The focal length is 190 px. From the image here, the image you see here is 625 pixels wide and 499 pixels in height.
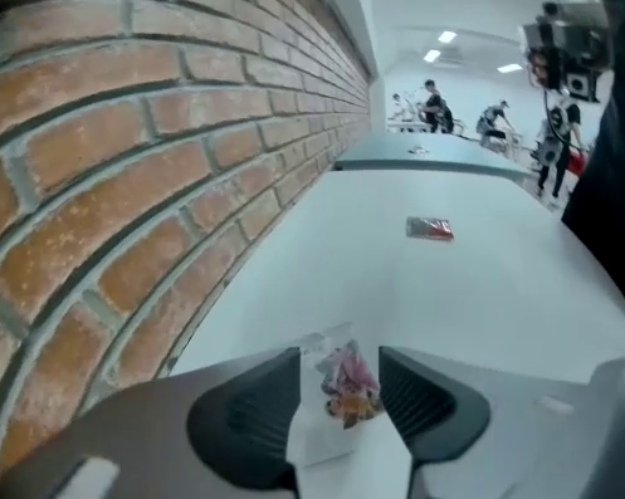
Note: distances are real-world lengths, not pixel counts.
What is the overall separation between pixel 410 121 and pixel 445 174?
4194mm

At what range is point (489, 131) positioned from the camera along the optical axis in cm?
238.5

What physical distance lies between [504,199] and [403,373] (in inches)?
18.72

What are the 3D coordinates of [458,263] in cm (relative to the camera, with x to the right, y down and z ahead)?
(17.8, 1.5, 19.1)

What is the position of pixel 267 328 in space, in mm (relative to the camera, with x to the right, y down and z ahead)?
(-47, 79, 182)

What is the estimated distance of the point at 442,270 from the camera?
0.19m

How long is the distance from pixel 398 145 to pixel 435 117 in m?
3.27

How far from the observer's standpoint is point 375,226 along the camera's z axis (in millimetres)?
290

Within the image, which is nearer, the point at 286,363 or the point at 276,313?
the point at 286,363

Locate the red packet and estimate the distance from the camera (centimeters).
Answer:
(430,230), 25.2 centimeters

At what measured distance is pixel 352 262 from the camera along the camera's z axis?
23.5 cm

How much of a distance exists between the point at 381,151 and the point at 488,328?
0.81m

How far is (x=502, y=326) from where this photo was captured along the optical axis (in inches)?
4.51

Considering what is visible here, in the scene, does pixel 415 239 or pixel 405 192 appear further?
pixel 405 192

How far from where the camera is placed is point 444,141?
0.87 metres

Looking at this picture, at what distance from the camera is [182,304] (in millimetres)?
185

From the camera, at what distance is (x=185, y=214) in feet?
0.63
